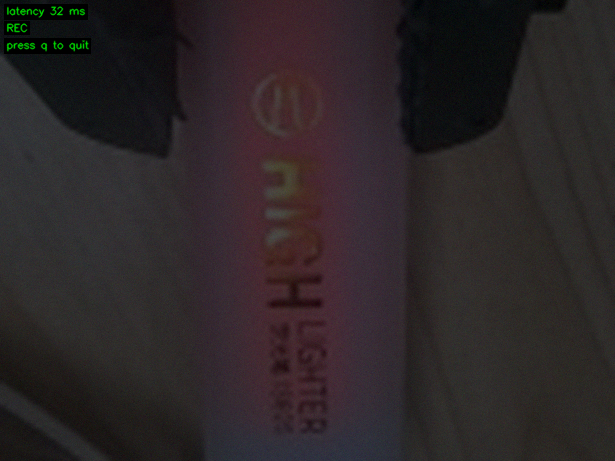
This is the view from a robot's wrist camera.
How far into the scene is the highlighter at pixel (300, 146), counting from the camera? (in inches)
Maybe 3.7 inches.

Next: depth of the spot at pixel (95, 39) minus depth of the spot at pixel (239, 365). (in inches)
Looks like -1.3 inches.

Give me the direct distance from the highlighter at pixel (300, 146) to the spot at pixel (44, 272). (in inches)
~2.0 inches

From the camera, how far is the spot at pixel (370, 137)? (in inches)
About 3.7 inches from the camera.

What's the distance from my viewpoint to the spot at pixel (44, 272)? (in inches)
About 5.2 inches from the camera.

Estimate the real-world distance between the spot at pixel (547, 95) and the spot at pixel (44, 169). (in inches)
My estimate is 2.4 inches.

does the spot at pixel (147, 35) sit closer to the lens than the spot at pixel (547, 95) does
yes

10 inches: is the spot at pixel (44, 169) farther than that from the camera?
no

